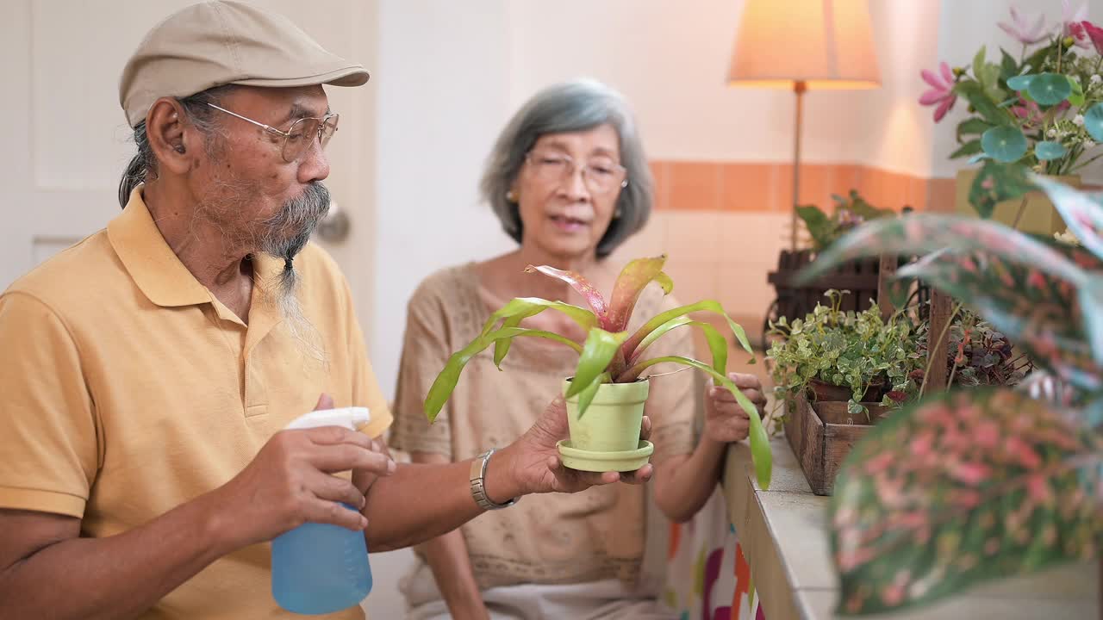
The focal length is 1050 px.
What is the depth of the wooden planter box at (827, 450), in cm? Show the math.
Edge pixels: (866, 412), (816, 495)
Actual span ≈ 11.1 cm
Apparent span = √((866 - 816)² + (495 - 412)²) = 97 px
Distance = focal length · actual span / apparent span = 1050 · 11.1 / 97 = 120.2 cm
